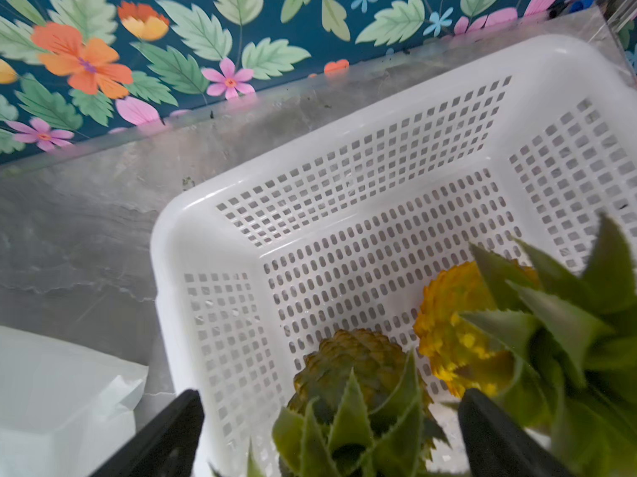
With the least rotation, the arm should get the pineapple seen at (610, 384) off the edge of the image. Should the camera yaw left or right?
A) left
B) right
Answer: A
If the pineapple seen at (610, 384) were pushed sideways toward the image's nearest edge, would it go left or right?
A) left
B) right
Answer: B
